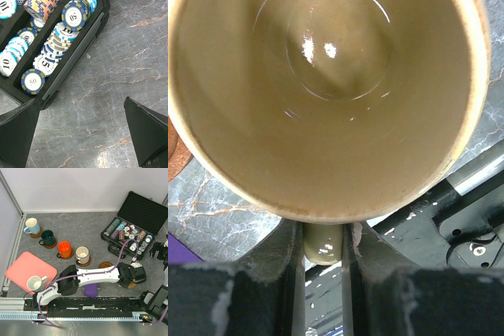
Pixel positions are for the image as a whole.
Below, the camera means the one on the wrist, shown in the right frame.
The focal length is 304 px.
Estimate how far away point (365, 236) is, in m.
0.099
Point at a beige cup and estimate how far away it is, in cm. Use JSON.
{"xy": [321, 105], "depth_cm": 15.4}
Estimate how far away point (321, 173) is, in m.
0.120
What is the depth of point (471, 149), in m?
0.195
